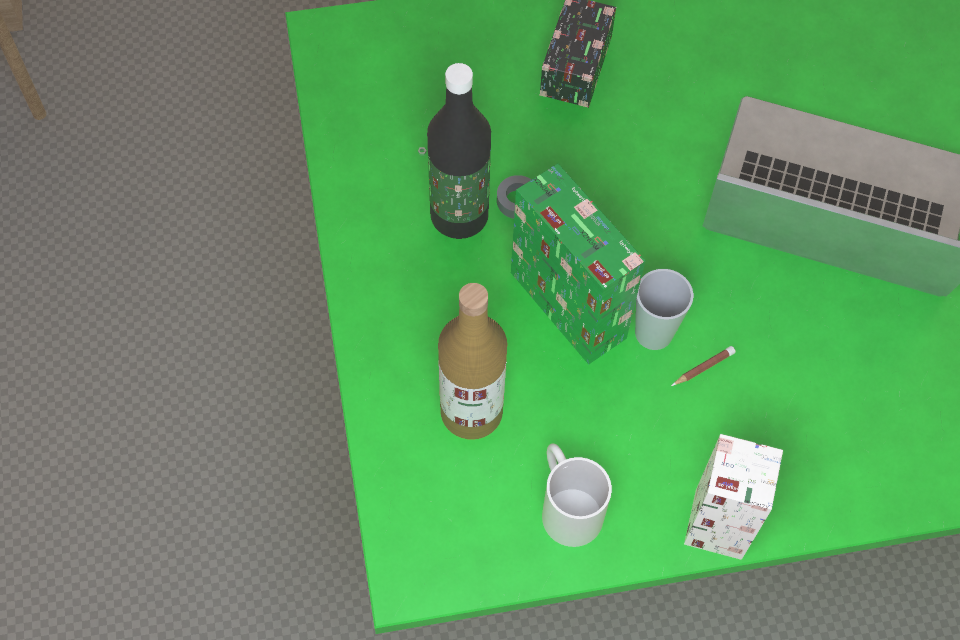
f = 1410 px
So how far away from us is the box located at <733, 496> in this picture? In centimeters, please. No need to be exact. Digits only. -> 148
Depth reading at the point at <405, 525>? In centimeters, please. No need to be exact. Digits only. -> 165
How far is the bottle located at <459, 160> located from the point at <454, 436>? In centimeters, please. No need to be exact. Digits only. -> 33
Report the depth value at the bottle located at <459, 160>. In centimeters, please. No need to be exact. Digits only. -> 165
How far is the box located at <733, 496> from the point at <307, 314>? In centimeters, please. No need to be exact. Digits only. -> 144
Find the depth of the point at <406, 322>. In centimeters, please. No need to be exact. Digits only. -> 177
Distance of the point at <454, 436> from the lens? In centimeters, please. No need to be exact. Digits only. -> 170
